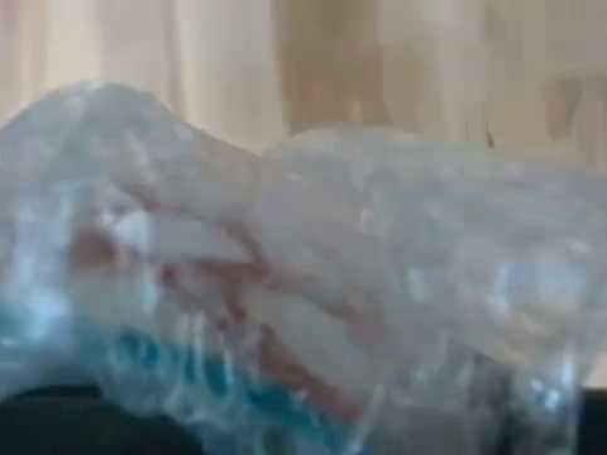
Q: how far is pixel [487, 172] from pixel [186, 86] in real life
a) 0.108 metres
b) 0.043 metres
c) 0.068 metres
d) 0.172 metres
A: d) 0.172 metres
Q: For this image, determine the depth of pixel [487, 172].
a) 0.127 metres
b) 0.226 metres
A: b) 0.226 metres
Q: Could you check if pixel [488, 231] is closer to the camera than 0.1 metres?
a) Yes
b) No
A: b) No
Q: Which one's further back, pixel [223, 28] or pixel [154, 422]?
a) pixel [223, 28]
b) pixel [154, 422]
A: a) pixel [223, 28]
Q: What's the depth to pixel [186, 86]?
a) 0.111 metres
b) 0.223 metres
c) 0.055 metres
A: b) 0.223 metres
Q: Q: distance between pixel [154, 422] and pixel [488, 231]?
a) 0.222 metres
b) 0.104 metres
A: a) 0.222 metres
